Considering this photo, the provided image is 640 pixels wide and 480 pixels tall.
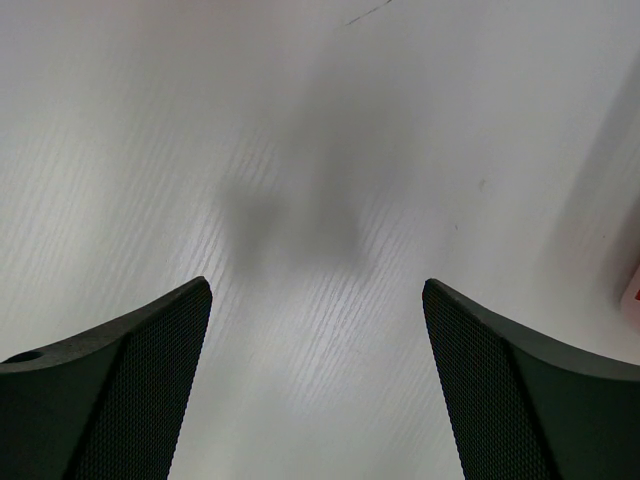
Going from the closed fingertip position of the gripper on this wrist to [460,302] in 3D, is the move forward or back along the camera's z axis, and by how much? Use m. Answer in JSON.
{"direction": "back", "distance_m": 0.032}

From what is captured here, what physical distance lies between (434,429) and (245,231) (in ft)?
0.57

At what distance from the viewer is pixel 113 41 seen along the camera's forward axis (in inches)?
7.72

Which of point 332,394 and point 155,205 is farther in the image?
point 332,394

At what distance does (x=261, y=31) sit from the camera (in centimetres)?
20.0

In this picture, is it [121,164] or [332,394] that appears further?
[332,394]

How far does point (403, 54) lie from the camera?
207mm

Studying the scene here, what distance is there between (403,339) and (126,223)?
0.17m

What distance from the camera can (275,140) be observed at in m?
0.21

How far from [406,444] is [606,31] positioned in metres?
0.27

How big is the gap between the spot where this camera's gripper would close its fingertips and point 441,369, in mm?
53

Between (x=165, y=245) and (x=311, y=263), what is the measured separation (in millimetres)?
82

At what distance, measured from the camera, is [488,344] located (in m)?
0.09

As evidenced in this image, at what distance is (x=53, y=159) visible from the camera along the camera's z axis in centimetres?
20.4

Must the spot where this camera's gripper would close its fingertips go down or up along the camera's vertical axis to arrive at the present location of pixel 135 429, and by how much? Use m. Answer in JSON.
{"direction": "down", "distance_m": 0.027}

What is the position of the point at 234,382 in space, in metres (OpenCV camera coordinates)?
(-0.052, 0.085, 0.233)

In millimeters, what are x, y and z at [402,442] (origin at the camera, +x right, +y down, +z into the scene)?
(52, 130, 248)

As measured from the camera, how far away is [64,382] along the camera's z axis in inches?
2.61

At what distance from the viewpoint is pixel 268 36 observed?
20.1 cm

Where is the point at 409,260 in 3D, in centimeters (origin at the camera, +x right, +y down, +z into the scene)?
(5.1, 1.2, 22.7)

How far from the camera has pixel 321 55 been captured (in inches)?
8.04

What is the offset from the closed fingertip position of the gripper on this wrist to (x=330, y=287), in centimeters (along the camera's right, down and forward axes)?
(0.8, 1.0, 7.7)

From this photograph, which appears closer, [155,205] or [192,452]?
[155,205]

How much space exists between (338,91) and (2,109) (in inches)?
6.81

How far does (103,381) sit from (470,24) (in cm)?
22.9
